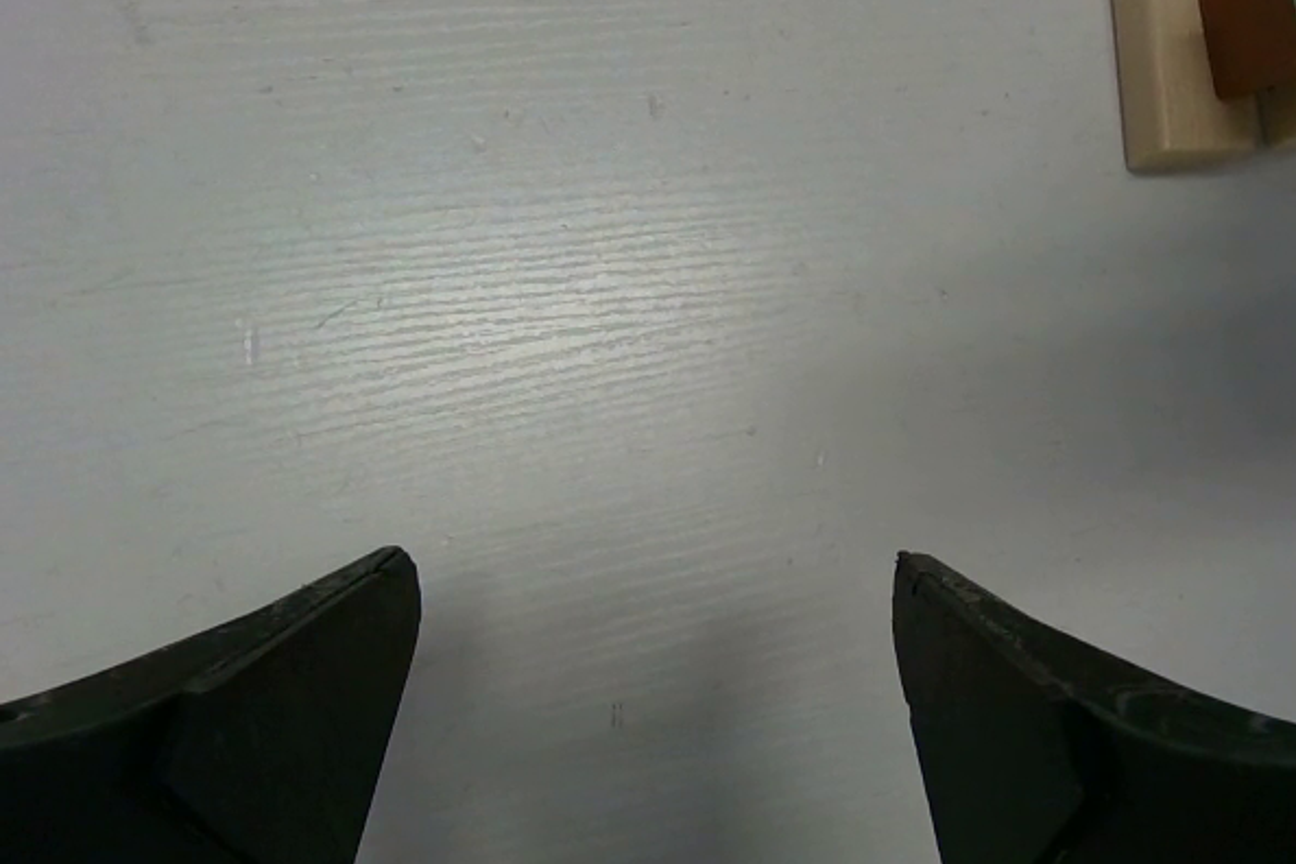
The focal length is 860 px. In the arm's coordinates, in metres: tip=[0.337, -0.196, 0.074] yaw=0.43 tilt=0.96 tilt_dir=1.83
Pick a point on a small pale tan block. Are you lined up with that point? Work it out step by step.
Small pale tan block: at (1181, 127)
Spot straight below the gripper: (604, 557)
Error right in the picture ≈ 0.153 m
Error up in the picture ≈ 0.115 m
Picture right, in the arm's axes = (cos(yaw), sin(yaw)) = (cos(0.43), sin(0.43)) = (0.909, 0.417)
Picture up, in the arm's axes = (-sin(yaw), cos(yaw)) = (-0.417, 0.909)
Move = error right × picture right + error up × picture up = 0.153 × (0.909, 0.417) + 0.115 × (-0.417, 0.909) = (0.091, 0.168) m
Goal = tip + move = (0.337, -0.196) + (0.091, 0.168) = (0.428, -0.028) m
Length of the move = √(0.091² + 0.168²) = 0.191 m
Lined up (within 0.02 m)? 0.191 ≥ 0.02, so no
